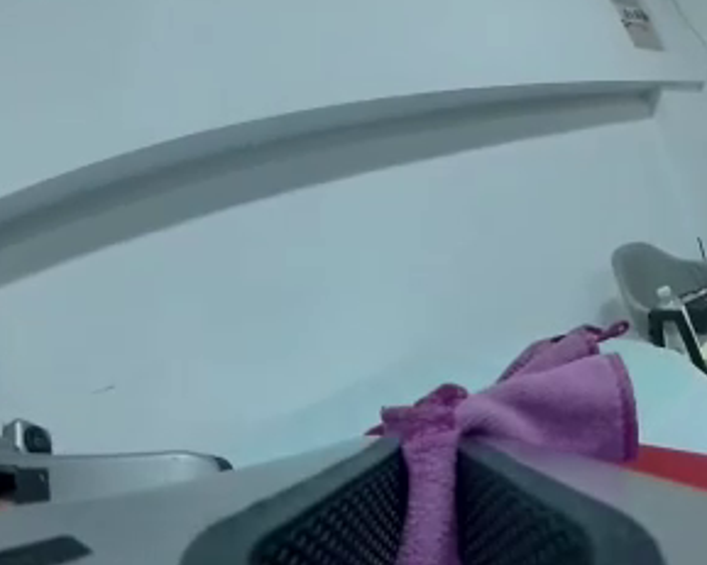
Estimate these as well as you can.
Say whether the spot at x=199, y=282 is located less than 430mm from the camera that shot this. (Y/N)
N
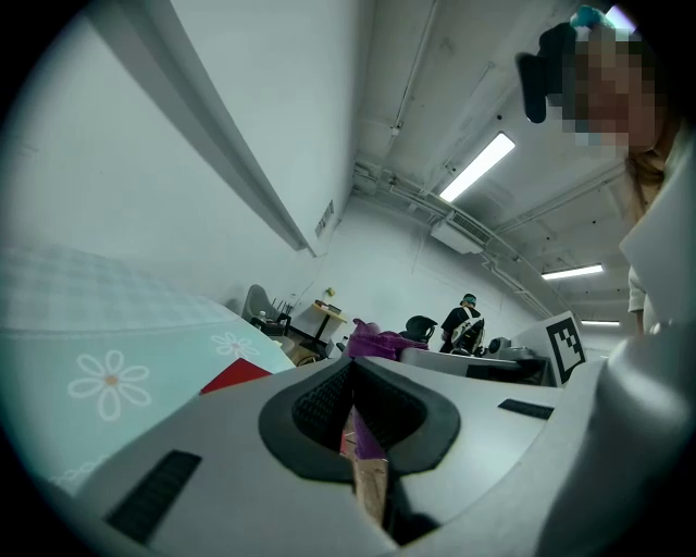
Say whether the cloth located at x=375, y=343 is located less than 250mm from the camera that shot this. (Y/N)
Y
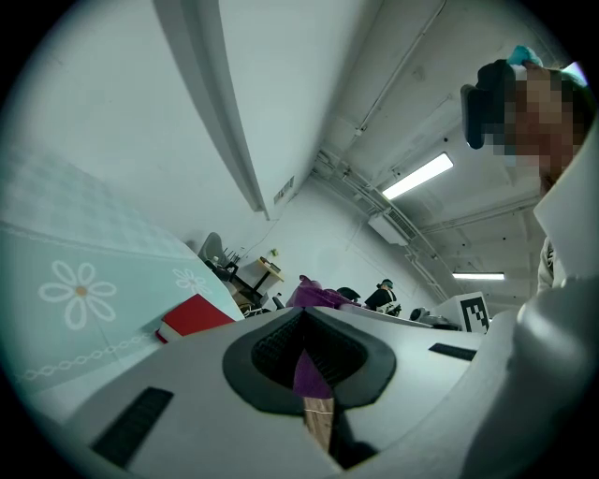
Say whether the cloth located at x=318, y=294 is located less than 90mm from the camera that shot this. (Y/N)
N
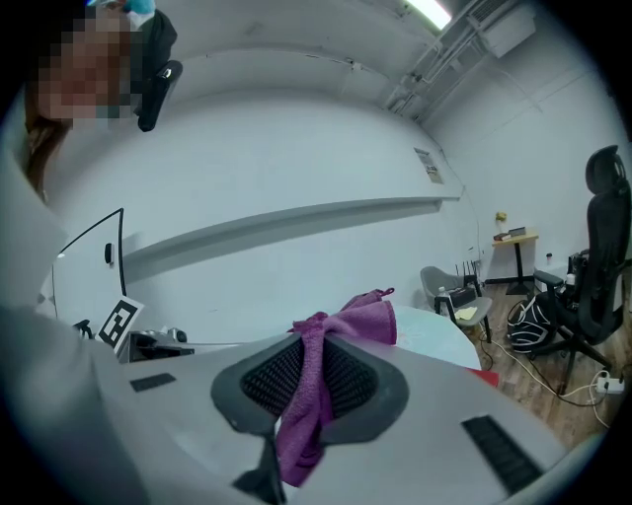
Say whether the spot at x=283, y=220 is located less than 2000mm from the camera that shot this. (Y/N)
Y
